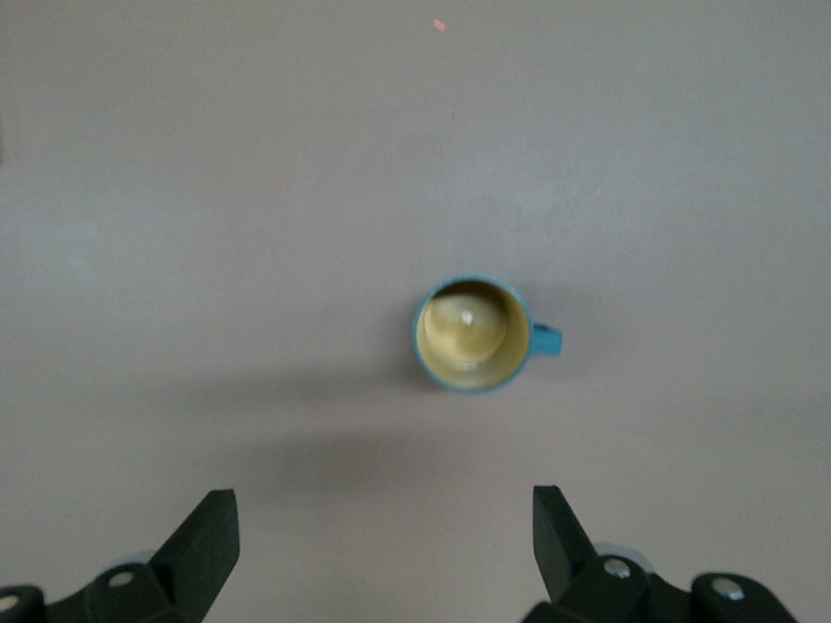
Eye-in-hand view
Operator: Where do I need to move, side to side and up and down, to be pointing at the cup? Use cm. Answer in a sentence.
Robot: You point straight at the cup after moving 6.3 cm right and 0.9 cm up.
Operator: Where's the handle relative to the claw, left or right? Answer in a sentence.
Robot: To grasp the handle, the jaws have to slide right.
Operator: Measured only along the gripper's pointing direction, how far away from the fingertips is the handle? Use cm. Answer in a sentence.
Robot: In the pointing direction, the distance still to close between the jaws and the handle is 18.8 cm.
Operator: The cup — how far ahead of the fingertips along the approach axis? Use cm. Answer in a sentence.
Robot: Looking down the gripper's axis, the fingertips are behind the cup by 27.0 cm.
